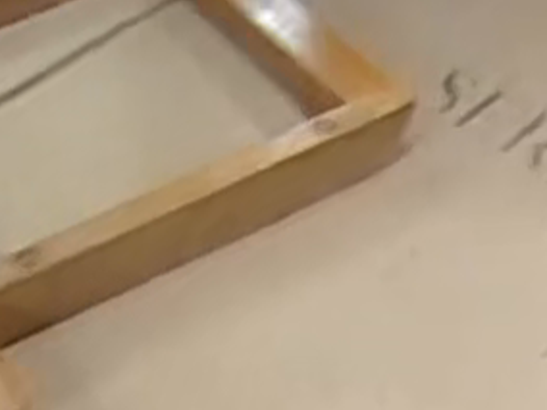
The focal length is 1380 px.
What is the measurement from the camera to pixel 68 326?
74.0 centimetres

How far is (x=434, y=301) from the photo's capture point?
754 mm

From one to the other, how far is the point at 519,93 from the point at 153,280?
27.5 centimetres

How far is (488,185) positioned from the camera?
32.20 inches

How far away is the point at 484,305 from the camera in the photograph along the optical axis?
29.63 inches

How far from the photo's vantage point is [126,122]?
91.9 cm

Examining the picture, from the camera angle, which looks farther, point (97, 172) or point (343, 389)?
point (97, 172)

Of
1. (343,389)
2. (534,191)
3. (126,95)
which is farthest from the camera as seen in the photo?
(126,95)

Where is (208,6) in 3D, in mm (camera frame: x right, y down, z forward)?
(-45, -139, 966)

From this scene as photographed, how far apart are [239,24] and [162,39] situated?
54 mm

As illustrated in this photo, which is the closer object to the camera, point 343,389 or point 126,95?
point 343,389

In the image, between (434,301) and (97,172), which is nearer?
(434,301)

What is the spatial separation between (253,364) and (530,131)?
0.820 feet

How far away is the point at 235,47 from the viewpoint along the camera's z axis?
0.955 meters

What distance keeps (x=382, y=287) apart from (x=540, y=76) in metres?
0.216

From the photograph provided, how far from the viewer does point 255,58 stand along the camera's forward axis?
3.101ft

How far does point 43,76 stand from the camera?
89.5cm

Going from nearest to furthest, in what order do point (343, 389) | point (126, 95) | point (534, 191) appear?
point (343, 389) < point (534, 191) < point (126, 95)

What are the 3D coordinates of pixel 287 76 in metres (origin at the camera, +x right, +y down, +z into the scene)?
(0.009, -0.085, 0.908)

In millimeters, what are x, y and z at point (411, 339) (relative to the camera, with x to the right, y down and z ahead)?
(72, 71, 737)

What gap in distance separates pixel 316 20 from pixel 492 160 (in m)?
0.144

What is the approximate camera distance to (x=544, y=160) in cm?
83.7

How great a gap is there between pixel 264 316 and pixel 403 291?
0.077 metres
